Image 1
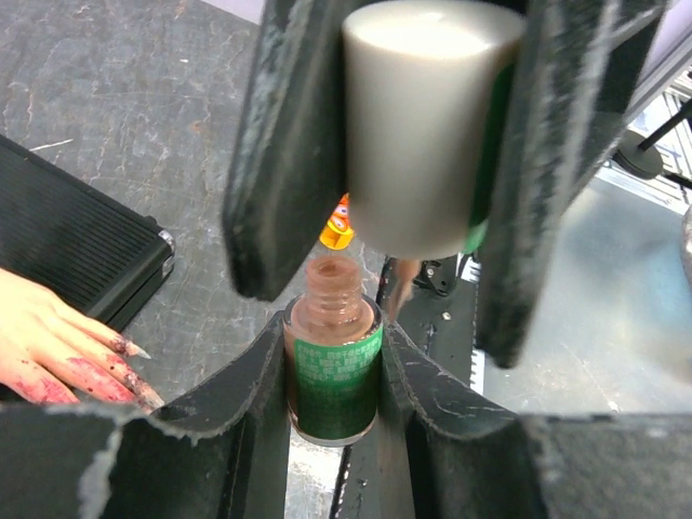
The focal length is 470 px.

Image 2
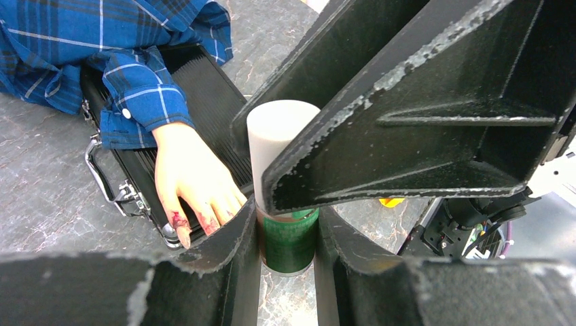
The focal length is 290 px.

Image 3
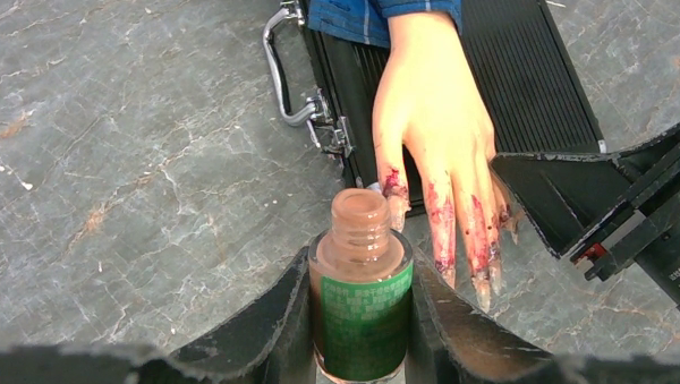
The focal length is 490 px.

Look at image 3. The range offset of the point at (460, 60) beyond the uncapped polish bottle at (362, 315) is 21.5 cm.
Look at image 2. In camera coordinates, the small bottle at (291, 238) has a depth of 10.5 cm.
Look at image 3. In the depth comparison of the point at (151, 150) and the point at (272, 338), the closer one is the point at (272, 338).
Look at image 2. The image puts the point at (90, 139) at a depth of 44.0 cm.
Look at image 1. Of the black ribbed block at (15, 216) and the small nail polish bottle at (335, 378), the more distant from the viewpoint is the black ribbed block.
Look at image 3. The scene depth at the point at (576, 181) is 27.5 cm.
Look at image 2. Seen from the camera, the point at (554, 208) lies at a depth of 62.3 cm.
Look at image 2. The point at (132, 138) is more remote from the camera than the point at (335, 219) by 25.5 cm.
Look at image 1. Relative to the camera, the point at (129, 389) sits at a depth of 31.1 cm.
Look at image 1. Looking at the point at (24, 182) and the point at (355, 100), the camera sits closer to the point at (355, 100).
